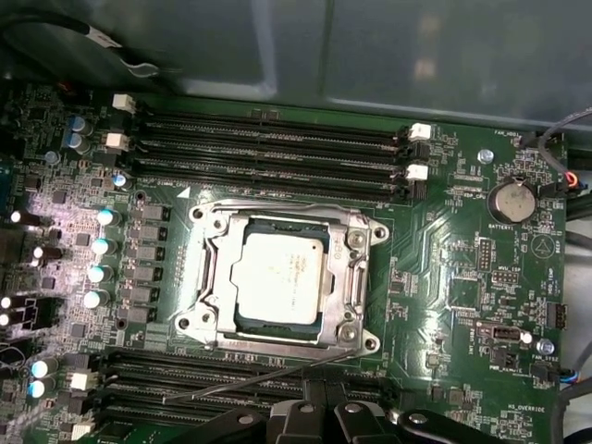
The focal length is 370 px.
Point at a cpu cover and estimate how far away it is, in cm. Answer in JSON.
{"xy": [360, 278], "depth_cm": 18.0}
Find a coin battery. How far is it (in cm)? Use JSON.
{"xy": [511, 198], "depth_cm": 18.3}
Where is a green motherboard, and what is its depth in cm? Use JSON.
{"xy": [462, 268], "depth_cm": 18.6}
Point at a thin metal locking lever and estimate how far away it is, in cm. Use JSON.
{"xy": [260, 377], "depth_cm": 17.8}
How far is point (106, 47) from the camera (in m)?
0.160
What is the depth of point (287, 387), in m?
0.177
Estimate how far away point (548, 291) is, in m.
0.184
